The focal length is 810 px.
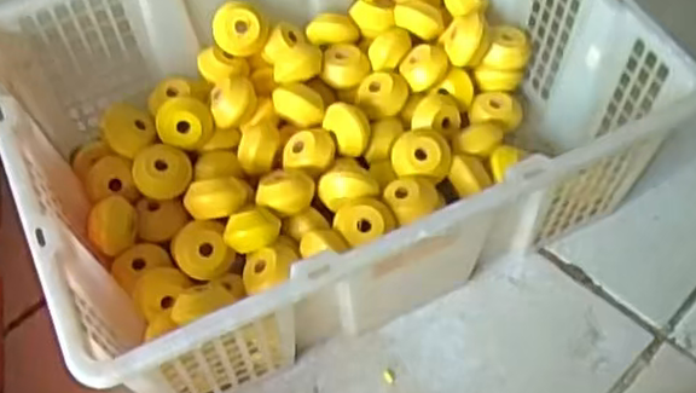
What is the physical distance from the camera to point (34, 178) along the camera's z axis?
595 millimetres

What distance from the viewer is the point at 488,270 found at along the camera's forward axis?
690 millimetres

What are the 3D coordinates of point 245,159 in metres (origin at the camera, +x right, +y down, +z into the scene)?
(-0.088, -0.032, 0.702)

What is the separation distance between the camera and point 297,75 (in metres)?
0.739

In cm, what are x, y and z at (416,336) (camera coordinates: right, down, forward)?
(5.5, 11.4, 65.9)

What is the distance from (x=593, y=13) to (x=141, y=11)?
0.380 m

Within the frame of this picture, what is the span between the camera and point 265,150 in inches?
27.51

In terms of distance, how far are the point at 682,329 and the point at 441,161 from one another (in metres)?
0.236

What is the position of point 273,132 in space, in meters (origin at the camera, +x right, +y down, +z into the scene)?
(-0.064, -0.055, 0.703)

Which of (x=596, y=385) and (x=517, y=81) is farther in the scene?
(x=517, y=81)

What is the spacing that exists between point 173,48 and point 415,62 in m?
0.223

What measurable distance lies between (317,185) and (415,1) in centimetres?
23.3

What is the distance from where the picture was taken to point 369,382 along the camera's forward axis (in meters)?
0.641

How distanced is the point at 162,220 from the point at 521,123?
0.348m

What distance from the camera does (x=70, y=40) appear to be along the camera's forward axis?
70.0 centimetres

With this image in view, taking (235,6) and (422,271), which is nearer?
(422,271)

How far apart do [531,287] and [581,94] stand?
17.0cm

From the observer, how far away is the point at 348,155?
0.705 meters

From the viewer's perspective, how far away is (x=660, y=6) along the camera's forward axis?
0.857 metres

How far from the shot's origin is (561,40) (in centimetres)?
71.5

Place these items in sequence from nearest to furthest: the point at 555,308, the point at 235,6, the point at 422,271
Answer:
the point at 422,271
the point at 555,308
the point at 235,6

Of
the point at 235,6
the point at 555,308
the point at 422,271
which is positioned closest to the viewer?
the point at 422,271

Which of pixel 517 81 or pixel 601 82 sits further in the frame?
pixel 517 81
